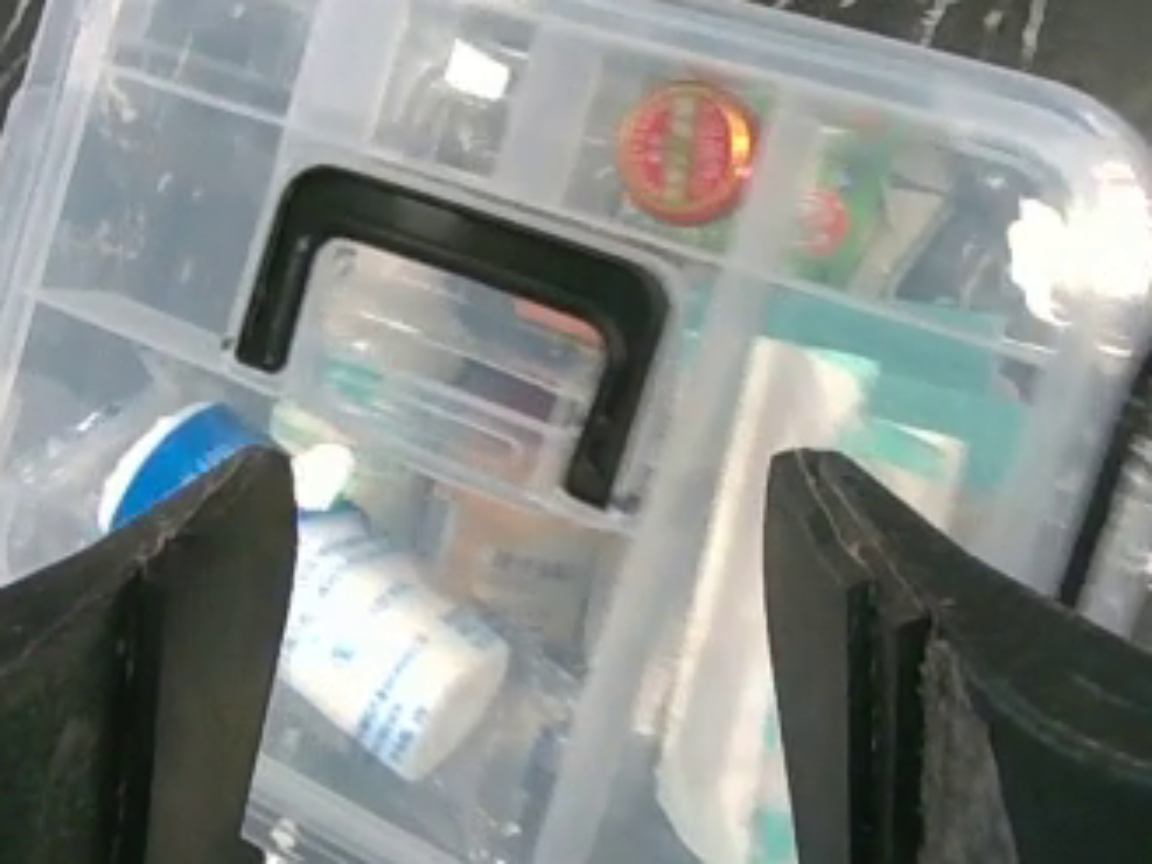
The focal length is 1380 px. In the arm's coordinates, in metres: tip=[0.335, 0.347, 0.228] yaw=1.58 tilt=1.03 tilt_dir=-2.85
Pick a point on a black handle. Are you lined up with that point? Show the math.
Black handle: pixel (330, 201)
Going straight down, the gripper lands at: (737, 460)
Gap right in the picture ≈ -0.075 m
Gap up in the picture ≈ 0.046 m
Picture right, in the arm's axes = (cos(yaw), sin(yaw)) = (cos(1.58), sin(1.58)) = (-0.009, 1.000)
Picture up, in the arm's axes = (-sin(yaw), cos(yaw)) = (-1.000, -0.009)
Move = gap right * picture right + gap up * picture up = -0.075 * (-0.009, 1.000) + 0.046 * (-1.000, -0.009) = (-0.045, -0.075) m
Goal = tip + move = (0.335, 0.347) + (-0.045, -0.075) = (0.290, 0.272) m
Distance to move = sqrt((-0.045)^2 + (-0.075)^2) = 0.087 m
Lined up (within 0.02 m)? 0.087 >= 0.02, so no
